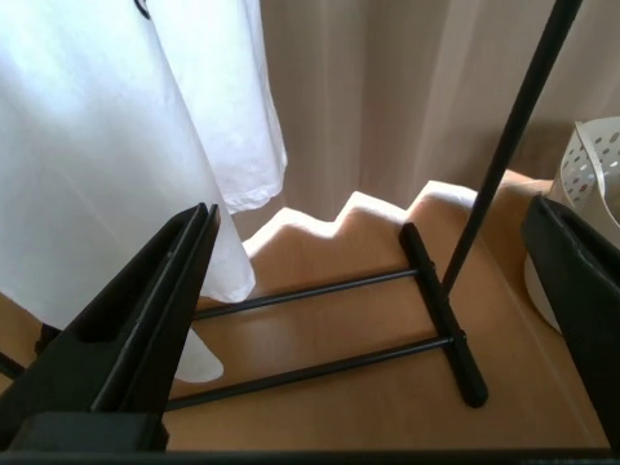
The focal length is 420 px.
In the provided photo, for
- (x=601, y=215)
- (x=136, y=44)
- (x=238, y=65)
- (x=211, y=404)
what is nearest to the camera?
(x=136, y=44)

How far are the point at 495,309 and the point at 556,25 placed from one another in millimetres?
629

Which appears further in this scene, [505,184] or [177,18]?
[505,184]

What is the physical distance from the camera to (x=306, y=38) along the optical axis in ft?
1.981

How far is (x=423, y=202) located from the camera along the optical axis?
1.074m

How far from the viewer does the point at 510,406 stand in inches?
29.26

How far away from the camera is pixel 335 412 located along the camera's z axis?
75.7 centimetres

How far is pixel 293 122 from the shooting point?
74.7cm

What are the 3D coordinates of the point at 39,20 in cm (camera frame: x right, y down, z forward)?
(-14.2, -11.2, 23.2)

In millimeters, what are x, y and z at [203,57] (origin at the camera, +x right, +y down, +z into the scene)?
(-105, -175, 429)

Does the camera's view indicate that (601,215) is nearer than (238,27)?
No

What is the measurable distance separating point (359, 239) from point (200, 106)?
611 mm

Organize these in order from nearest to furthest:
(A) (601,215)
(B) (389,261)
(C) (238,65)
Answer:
(C) (238,65) → (A) (601,215) → (B) (389,261)

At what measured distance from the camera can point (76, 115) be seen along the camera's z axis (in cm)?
27.6

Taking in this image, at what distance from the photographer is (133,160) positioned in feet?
1.055

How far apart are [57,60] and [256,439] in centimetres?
68.0

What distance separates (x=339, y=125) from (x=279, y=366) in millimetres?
465

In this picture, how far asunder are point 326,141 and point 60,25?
563mm

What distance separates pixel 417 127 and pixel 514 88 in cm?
20.8

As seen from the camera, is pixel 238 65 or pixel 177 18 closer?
pixel 177 18

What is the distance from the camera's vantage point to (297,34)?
601 millimetres

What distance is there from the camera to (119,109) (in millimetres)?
289

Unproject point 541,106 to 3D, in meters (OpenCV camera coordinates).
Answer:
(0.505, -0.275, 0.883)
